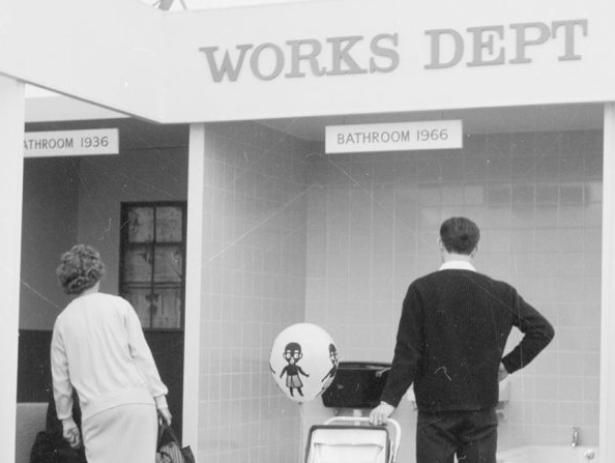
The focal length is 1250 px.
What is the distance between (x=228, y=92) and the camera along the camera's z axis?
7.57m

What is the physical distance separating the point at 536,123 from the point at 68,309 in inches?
133

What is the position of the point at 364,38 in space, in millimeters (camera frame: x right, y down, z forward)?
(333, -1120, 7329)

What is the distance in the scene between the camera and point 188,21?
770 cm

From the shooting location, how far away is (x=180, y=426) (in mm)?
8198

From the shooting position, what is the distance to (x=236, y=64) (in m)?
7.57

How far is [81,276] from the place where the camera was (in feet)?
20.8

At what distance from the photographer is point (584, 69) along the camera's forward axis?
22.3 feet

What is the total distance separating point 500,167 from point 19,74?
3769 millimetres

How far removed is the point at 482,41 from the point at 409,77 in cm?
46

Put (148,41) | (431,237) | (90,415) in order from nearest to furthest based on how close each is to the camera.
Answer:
(90,415) → (148,41) → (431,237)

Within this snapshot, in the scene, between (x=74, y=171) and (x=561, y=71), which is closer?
(x=561, y=71)

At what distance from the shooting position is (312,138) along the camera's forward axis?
8.97 m

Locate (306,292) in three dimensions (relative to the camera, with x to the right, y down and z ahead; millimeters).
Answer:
(-4, 453, 9246)

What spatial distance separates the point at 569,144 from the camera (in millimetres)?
8568

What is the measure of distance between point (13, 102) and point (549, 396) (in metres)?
4.21

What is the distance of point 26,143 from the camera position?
25.2 feet

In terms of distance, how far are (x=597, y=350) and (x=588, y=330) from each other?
145mm

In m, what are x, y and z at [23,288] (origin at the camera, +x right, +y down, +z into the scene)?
(-2.29, 0.46, 9.96)

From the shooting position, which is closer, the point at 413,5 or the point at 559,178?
the point at 413,5

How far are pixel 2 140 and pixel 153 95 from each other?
63.0 inches

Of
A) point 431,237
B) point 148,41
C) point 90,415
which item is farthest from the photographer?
point 431,237

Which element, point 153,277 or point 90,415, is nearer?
point 90,415
